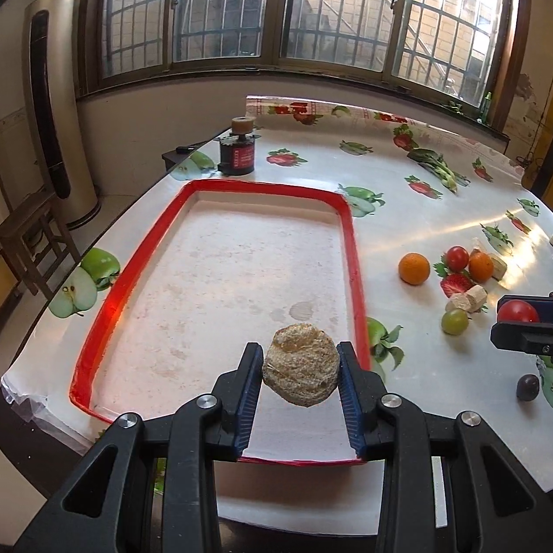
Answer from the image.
Which is the more distant of the rough tan cake and the tomato? Answer in a sentence.
The tomato lies farther out.
Is the rough tan cake more than 52 millimeters in width? (yes/no)
no
Where along the depth axis is the red-rimmed tray, counting from the camera? Tell me briefly.
Somewhere near 246 millimeters.
